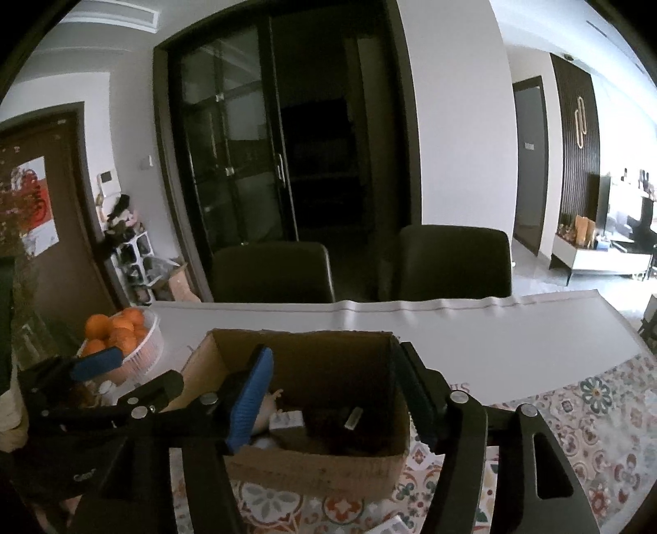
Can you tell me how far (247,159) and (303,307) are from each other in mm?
1153

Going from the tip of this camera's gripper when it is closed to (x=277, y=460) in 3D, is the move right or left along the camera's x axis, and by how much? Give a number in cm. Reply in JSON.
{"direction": "left", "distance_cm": 4.3}

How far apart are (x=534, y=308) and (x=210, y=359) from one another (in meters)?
0.657

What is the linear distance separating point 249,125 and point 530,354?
1599 mm

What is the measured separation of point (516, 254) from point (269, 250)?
2785mm

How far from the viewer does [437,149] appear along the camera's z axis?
106.2 cm

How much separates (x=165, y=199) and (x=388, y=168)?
146.1 cm

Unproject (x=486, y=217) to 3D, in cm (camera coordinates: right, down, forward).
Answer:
(86.2, -36.7, 119.8)

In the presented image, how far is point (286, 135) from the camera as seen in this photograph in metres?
1.254

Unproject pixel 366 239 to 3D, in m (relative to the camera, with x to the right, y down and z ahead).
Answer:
(0.216, -0.275, 1.588)

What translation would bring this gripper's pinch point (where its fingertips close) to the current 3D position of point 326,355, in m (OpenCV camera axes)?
(-0.008, 0.046, 0.153)

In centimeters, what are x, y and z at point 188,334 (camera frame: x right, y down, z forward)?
(-34.8, 12.5, 53.4)

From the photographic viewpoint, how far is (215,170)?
53.66 inches

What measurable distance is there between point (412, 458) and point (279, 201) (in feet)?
4.667

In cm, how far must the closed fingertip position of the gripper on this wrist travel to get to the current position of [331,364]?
17.0

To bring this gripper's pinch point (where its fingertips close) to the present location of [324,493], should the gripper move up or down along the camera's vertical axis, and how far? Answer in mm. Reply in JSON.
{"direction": "down", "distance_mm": 194}

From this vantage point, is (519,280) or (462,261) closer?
(462,261)

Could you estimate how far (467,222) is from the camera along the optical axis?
1.230m

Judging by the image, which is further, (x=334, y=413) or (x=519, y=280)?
(x=519, y=280)

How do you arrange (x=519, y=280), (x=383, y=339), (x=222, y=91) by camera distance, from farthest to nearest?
(x=519, y=280), (x=222, y=91), (x=383, y=339)

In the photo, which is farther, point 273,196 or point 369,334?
point 273,196

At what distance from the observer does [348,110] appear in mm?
1211

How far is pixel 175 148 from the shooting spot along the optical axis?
1283mm

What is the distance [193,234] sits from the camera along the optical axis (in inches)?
62.34

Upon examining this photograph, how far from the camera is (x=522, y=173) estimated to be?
2.349m

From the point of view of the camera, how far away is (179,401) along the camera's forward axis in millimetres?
211

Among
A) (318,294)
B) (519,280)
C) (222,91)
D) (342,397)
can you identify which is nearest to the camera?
(342,397)
